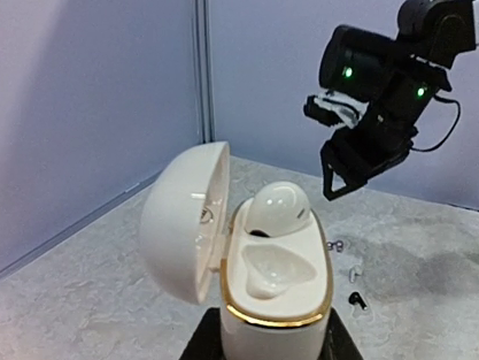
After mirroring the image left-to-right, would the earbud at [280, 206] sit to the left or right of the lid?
Left.
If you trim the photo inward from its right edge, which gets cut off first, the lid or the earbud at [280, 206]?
The earbud.
